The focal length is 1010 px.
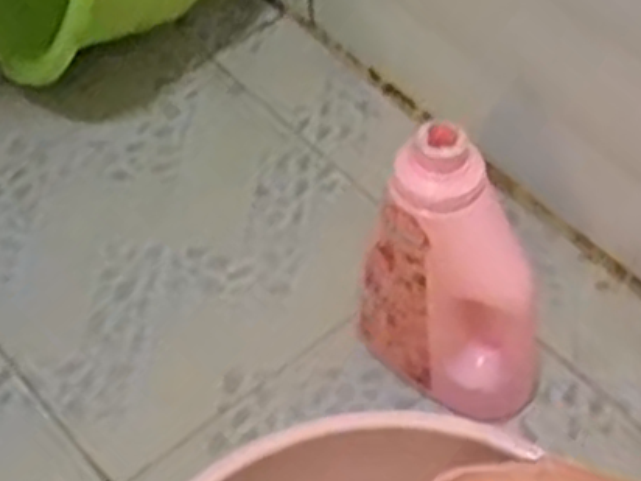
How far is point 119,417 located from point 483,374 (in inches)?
10.03

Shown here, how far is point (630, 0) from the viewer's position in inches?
24.54

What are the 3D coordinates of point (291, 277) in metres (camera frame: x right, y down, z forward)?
(-0.022, 0.029, 0.793)

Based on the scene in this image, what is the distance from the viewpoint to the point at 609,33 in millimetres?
655

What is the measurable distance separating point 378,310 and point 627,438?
20.0 centimetres

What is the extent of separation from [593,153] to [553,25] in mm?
100

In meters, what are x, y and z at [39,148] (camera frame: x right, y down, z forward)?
(-0.232, -0.076, 0.862)

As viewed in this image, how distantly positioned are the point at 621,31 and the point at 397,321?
242 mm

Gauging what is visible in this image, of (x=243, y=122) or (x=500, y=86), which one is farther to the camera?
(x=243, y=122)

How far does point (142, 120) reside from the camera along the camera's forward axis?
0.88 m

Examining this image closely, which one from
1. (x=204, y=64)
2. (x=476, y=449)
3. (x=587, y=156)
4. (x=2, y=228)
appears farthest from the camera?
(x=204, y=64)

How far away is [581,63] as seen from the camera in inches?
27.28

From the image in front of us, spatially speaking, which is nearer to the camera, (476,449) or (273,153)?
(476,449)

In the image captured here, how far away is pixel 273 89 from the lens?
897mm

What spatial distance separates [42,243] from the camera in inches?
31.97

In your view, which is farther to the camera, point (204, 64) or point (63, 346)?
point (204, 64)

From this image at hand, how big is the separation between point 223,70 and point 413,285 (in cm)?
35.1

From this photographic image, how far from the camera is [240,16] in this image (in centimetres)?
94.3

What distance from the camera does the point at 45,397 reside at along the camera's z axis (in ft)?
2.40

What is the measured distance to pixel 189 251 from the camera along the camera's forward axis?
2.649 ft

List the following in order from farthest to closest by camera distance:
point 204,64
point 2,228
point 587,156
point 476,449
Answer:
point 204,64
point 2,228
point 587,156
point 476,449

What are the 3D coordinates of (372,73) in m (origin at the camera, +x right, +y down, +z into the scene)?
(0.047, -0.150, 0.909)

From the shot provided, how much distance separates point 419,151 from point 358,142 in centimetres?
28.0
